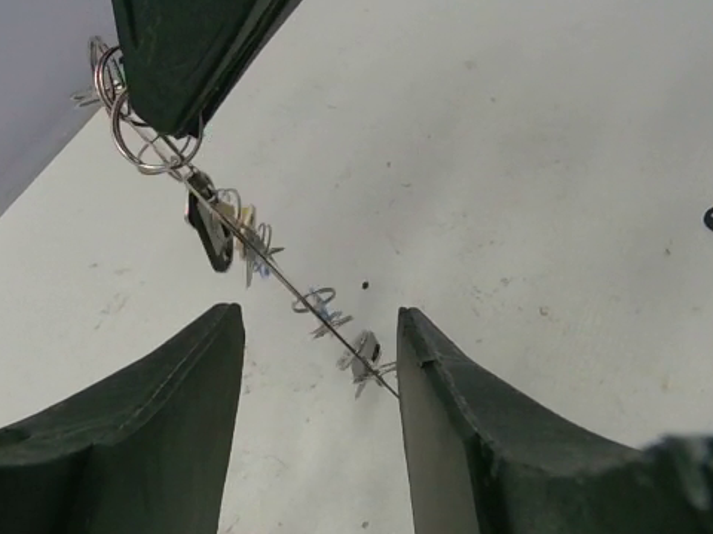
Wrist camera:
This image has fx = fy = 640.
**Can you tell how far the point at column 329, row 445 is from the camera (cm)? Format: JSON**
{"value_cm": 40.4}

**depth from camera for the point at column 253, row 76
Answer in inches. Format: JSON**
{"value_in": 25.7}

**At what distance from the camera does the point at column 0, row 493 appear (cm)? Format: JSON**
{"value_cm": 4.7}

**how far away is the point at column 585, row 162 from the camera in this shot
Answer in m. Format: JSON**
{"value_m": 0.479}

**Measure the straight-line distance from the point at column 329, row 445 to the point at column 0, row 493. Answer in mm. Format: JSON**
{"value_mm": 370}

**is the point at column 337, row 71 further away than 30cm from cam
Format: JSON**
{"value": true}

